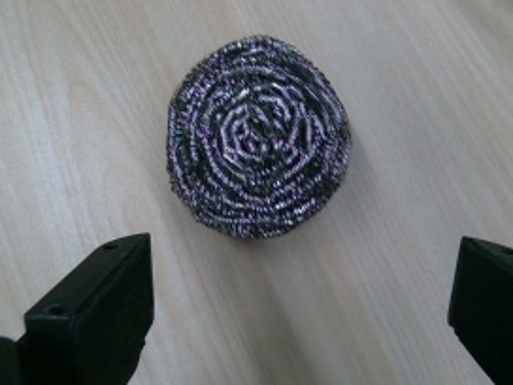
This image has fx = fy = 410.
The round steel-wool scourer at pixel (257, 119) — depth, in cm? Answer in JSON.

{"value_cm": 12.0}

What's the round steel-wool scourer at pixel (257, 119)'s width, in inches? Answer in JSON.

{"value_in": 2.2}

